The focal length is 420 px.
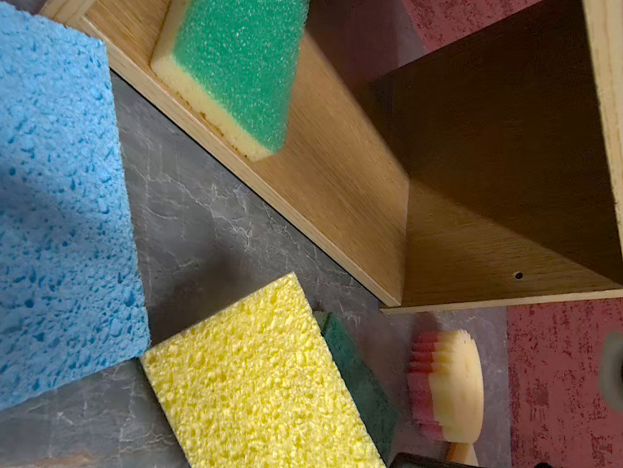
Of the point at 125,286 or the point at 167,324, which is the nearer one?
the point at 125,286

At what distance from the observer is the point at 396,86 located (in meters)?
0.48

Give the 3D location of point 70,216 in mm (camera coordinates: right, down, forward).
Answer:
(-85, -6, 137)

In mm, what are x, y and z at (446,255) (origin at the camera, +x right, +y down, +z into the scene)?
(106, 19, 370)

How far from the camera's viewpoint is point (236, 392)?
17.2 cm

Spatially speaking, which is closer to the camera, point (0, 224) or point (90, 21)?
point (0, 224)

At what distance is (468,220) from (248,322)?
0.25m

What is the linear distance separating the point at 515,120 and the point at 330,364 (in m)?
0.28

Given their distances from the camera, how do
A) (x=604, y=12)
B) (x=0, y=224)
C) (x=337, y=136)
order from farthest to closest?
(x=337, y=136), (x=604, y=12), (x=0, y=224)

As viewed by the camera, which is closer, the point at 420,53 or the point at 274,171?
the point at 274,171

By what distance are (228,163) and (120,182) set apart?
0.257 feet

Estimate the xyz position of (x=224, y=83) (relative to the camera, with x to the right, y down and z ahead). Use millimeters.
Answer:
(-41, -63, 194)

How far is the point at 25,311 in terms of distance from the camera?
119 millimetres

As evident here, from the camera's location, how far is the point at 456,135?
1.353 feet

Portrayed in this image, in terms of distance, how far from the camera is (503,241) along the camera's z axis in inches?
13.82

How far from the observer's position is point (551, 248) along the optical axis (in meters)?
0.33

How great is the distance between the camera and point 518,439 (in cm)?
75.6

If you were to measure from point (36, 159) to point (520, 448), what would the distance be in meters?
0.84

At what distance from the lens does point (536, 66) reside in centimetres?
39.4

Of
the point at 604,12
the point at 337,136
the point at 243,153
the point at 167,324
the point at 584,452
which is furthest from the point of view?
the point at 584,452

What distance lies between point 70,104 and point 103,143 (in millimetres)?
17

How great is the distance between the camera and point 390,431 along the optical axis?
321mm

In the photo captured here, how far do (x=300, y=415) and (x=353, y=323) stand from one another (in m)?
0.16
